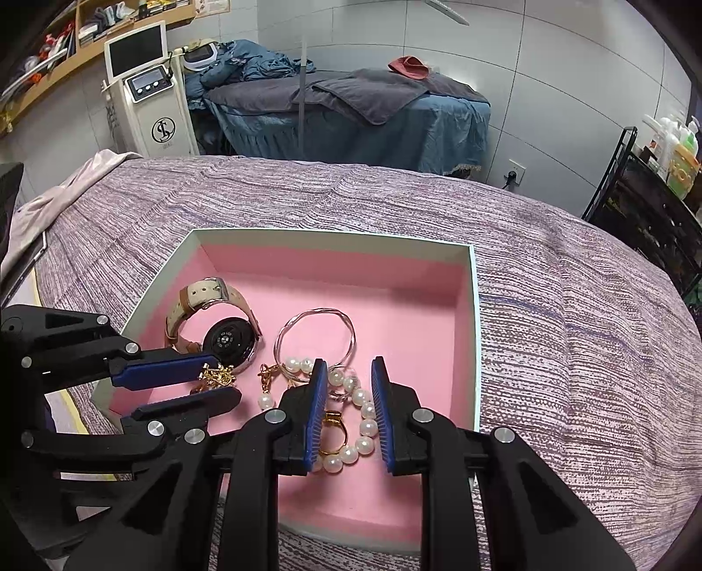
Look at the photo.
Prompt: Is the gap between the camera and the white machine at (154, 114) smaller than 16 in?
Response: no

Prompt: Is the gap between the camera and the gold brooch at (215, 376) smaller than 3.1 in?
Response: no

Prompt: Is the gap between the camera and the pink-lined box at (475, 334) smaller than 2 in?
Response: no

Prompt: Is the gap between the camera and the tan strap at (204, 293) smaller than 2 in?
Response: no

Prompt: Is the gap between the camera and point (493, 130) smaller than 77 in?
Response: yes

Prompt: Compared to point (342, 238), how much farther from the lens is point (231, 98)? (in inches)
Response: 34.3 in

